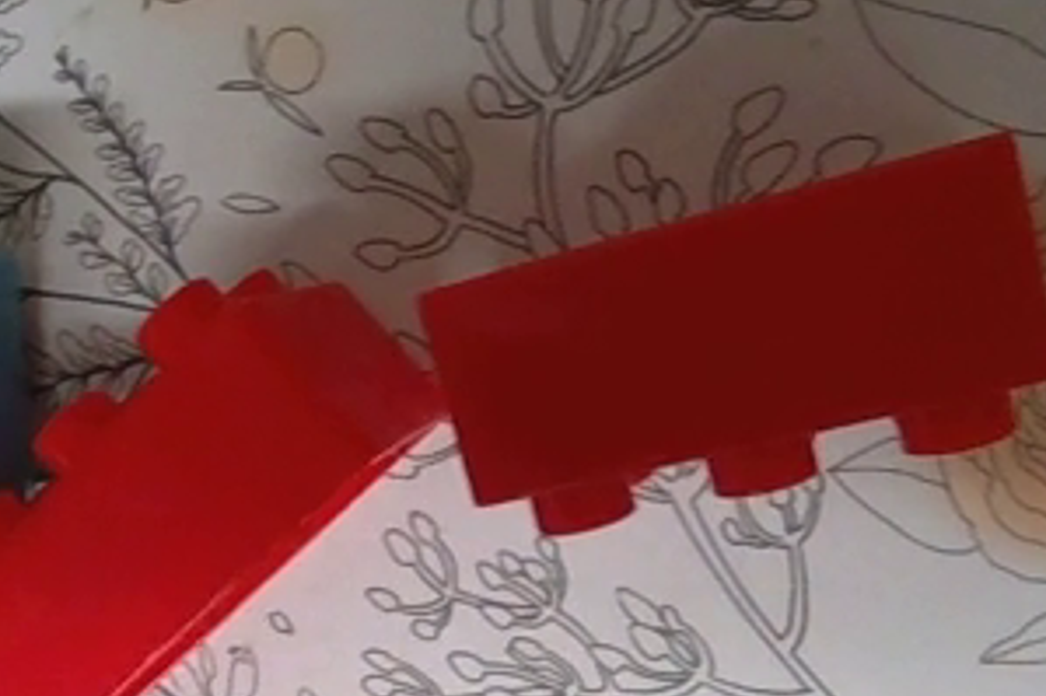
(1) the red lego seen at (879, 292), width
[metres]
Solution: around 0.024 metres
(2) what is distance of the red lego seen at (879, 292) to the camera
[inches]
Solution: around 4.1 inches
